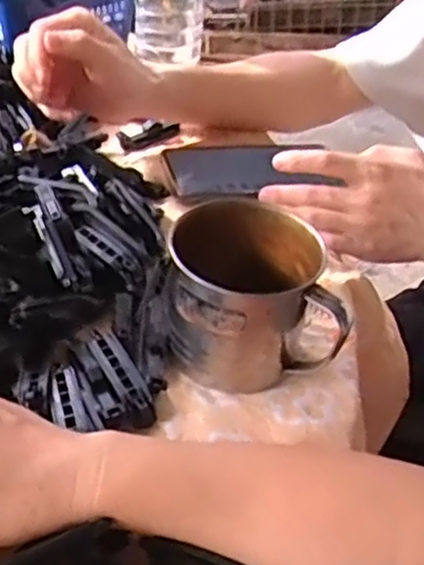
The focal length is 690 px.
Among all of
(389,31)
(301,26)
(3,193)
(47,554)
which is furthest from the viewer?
(301,26)

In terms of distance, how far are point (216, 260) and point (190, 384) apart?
0.082m

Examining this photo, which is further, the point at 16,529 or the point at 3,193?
the point at 3,193

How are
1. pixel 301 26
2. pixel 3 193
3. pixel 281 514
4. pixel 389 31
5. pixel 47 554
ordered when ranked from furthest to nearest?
1. pixel 301 26
2. pixel 389 31
3. pixel 3 193
4. pixel 281 514
5. pixel 47 554

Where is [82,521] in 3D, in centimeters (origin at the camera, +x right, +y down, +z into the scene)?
(-6.2, 11.6, 32.5)

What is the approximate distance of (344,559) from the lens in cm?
33.3

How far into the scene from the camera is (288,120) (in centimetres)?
67.6

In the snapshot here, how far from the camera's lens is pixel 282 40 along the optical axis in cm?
190.9

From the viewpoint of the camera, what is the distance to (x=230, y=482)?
0.341 metres

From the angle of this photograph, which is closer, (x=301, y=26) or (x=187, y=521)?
(x=187, y=521)

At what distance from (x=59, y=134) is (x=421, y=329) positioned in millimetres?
368

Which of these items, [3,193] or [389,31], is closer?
[3,193]

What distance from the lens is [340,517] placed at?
330mm

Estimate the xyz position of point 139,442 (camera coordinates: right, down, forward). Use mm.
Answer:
(-38, 84, 355)

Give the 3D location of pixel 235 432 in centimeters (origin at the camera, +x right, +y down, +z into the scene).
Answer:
(1.4, 9.3, 42.4)

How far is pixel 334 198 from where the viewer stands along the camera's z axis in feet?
1.793

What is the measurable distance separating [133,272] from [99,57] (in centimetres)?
16.5

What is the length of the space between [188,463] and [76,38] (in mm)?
321

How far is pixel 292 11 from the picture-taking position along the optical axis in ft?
6.224

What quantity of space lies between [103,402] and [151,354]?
0.151 ft

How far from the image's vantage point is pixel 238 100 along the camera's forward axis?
0.656 meters

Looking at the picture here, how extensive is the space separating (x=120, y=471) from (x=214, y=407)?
0.356 feet

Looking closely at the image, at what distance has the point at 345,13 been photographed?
6.019 feet
